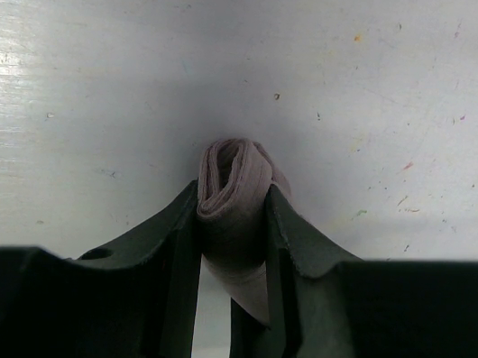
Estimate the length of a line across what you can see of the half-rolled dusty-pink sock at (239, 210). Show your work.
True size ≈ 6.4 cm
Endpoints: (226, 291), (251, 141)
Size in pixels = √((251 - 226)² + (291 - 141)²) = 152 px
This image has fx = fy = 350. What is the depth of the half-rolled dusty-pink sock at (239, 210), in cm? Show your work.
Distance = focal length · true size / size in pixels = 350 · 6.4 / 152 = 14.7 cm
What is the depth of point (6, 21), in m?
0.108
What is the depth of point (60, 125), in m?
0.128
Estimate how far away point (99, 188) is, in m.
0.146
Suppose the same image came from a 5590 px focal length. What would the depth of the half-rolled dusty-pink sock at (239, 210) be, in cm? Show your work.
Distance = focal length · true size / size in pixels = 5590 · 6.4 / 152 = 235.4 cm
